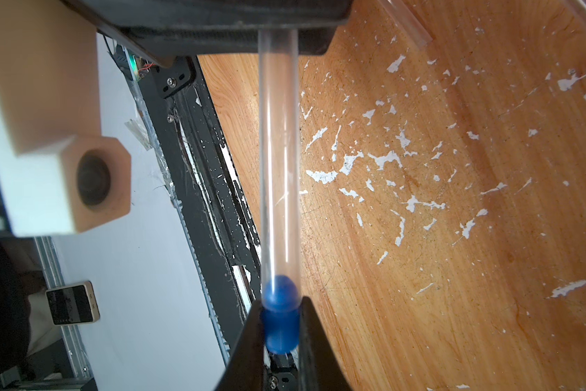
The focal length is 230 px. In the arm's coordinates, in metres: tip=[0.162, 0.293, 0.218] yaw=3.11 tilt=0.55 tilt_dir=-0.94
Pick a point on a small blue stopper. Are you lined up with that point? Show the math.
Small blue stopper: at (281, 329)
Going straight down, the gripper lands at: (283, 310)
Offset right in the picture ≈ 0.004 m
Offset up in the picture ≈ 0.002 m
Picture right, in the arm's axes = (cos(yaw), sin(yaw)) = (cos(3.11), sin(3.11)) = (-1.000, 0.032)
Picture up, in the arm's axes = (-sin(yaw), cos(yaw)) = (-0.032, -1.000)
Move = offset right * picture right + offset up * picture up = 0.004 * (-1.000, 0.032) + 0.002 * (-0.032, -1.000) = (-0.004, -0.002) m
Goal = tip + move = (0.162, 0.293) + (-0.004, -0.002) = (0.158, 0.291) m
Length of the move = sqrt((-0.004)^2 + (-0.002)^2) = 0.004 m
Lined up (within 0.02 m)? 0.004 < 0.02, so yes
